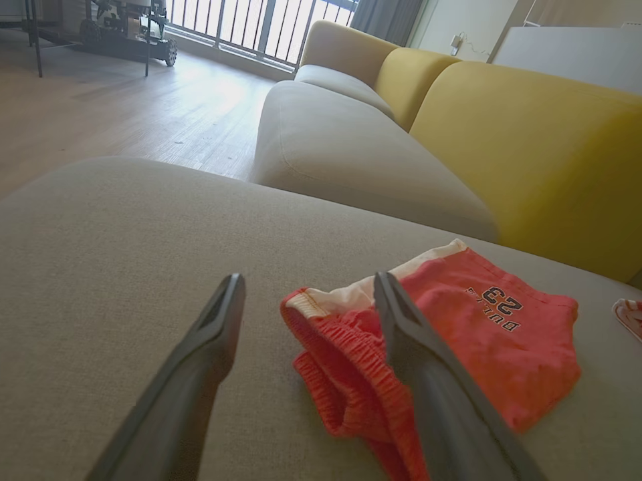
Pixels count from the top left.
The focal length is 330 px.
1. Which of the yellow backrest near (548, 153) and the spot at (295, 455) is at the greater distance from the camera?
yellow backrest near (548, 153)
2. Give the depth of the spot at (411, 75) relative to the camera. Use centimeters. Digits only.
166.6
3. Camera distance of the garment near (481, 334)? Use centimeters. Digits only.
26.7
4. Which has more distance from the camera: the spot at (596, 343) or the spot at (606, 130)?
spot at (606, 130)
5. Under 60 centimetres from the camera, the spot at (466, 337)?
yes
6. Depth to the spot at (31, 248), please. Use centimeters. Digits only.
24.4
